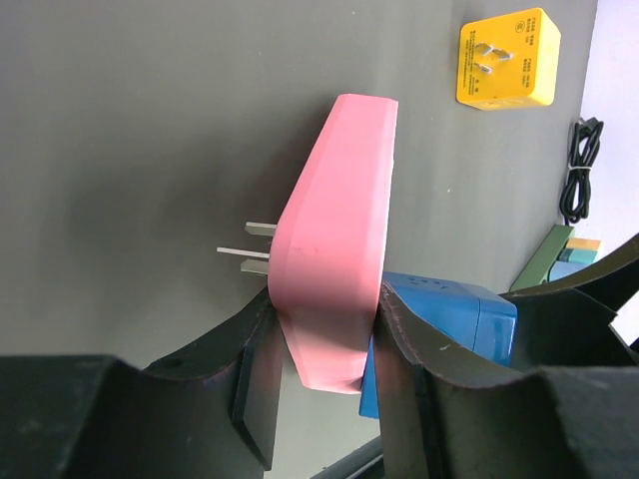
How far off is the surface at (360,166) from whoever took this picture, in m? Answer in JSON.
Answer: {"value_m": 0.129}
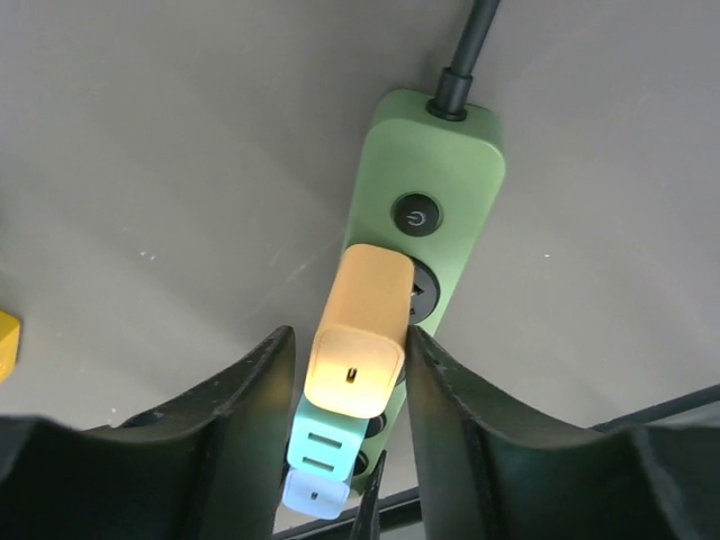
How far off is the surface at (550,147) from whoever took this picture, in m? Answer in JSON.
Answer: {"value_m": 0.158}
